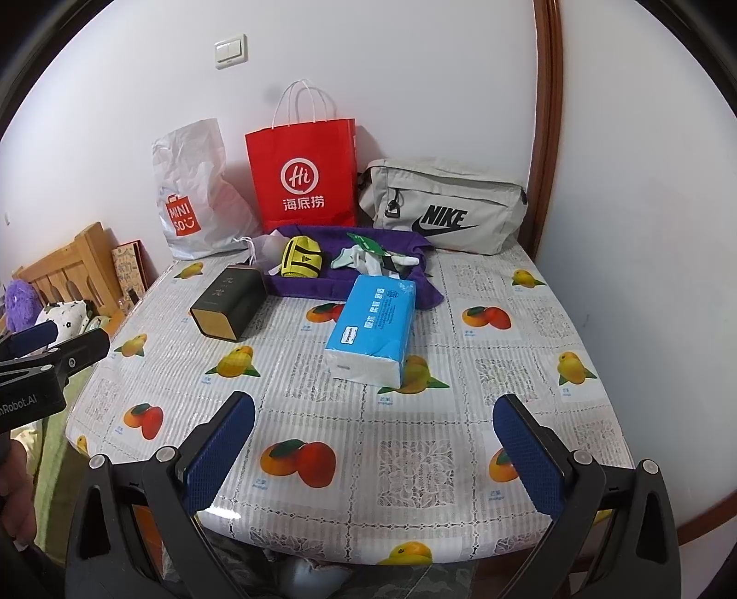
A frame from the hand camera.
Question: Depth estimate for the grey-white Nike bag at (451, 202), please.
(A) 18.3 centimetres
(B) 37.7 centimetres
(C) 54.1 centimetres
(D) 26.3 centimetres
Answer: (C)

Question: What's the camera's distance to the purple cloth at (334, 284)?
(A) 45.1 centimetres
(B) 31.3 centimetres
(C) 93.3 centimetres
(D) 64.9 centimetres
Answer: (A)

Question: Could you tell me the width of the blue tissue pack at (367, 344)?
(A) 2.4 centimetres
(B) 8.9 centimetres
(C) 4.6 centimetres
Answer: (B)

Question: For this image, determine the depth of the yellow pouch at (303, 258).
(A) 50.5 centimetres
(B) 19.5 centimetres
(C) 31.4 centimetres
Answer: (A)

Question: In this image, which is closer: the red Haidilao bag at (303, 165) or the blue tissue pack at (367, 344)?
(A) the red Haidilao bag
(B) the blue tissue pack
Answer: (B)

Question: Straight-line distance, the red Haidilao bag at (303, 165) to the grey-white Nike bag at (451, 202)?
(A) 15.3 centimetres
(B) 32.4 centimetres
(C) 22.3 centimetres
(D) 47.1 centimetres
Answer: (B)

